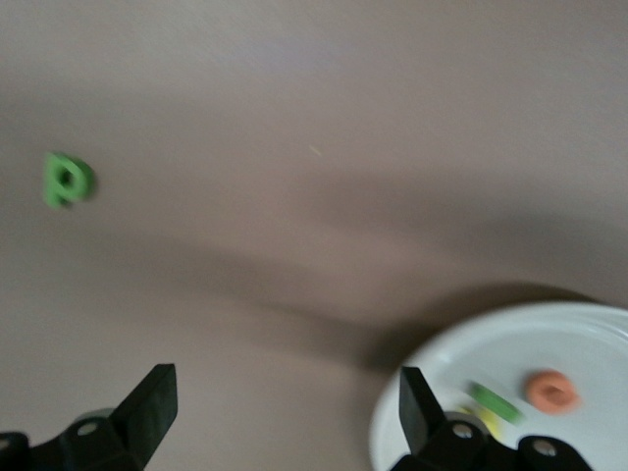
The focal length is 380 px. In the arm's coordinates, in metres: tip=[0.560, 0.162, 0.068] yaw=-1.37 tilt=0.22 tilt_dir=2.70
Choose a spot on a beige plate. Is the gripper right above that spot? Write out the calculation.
Beige plate: at (589, 333)
Spot straight below the gripper: (313, 300)
Error right in the image ≈ 0.155 m
Error up in the image ≈ -0.008 m
Image right, in the arm's axes = (cos(yaw), sin(yaw)) = (cos(-1.37), sin(-1.37)) = (0.199, -0.980)
Image up, in the arm's axes = (-sin(yaw), cos(yaw)) = (0.980, 0.199)
Move = error right × image right + error up × image up = 0.155 × (0.199, -0.980) + (-0.008) × (0.980, 0.199) = (0.023, -0.153) m
Target = tip + move = (0.560, 0.162) + (0.023, -0.153) = (0.583, 0.009) m
Distance to move = √(0.023² + (-0.153)²) = 0.155 m
Lined up (within 0.02 m)? 0.155 ≥ 0.02, so no
